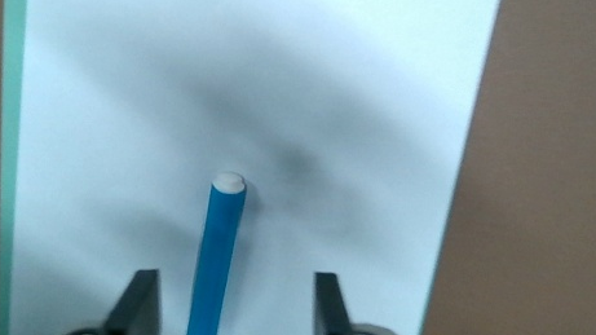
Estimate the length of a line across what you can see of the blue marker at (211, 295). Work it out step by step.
Physical size ≈ 1.5 cm
Edges: (193, 292), (223, 298)
Size in the image = √((223 − 193)² + (298 − 292)²) = 31 px
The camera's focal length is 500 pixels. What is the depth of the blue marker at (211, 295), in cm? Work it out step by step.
Depth = focal length × physical size / size in the image = 500 × 1.5 / 31 = 24.2 cm
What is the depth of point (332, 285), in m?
0.143
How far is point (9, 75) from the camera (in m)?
0.234
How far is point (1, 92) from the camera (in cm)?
23.6
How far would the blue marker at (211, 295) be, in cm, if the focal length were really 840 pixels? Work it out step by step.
Depth = focal length × physical size / size in the image = 840 × 1.5 / 31 = 40.6 cm
